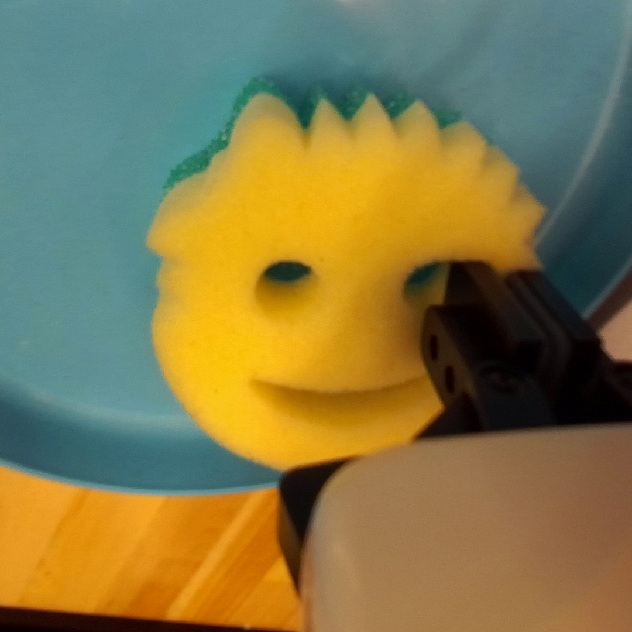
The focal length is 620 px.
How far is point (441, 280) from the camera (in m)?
0.156
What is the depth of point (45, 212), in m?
0.168
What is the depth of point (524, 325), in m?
0.122
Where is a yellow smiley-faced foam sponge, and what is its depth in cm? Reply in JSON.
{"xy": [327, 201], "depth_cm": 13.6}
